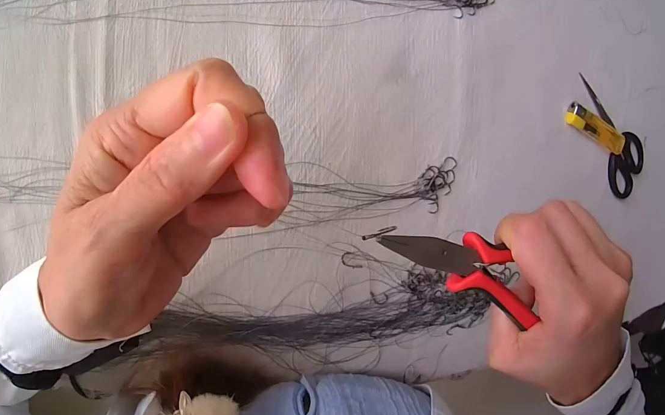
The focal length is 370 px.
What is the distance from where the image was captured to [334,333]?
259mm

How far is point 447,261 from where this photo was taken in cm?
14.4

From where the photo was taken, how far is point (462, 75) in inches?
9.21

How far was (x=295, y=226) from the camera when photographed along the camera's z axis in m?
0.235

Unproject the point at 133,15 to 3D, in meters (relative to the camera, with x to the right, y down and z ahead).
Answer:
(-0.118, -0.118, 0.179)

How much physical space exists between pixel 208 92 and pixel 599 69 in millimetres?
347

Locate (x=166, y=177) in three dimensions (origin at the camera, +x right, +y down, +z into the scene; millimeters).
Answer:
(-40, -7, 83)

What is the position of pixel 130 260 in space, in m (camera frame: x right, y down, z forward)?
(-0.055, 0.015, 0.090)

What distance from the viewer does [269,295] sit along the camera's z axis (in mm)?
243

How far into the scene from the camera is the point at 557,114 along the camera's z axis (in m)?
0.262

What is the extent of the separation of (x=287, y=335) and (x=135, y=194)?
0.636ft

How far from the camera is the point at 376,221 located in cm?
24.5

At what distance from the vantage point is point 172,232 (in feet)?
0.413

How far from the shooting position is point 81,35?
174 mm

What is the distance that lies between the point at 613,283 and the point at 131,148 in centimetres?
18.4
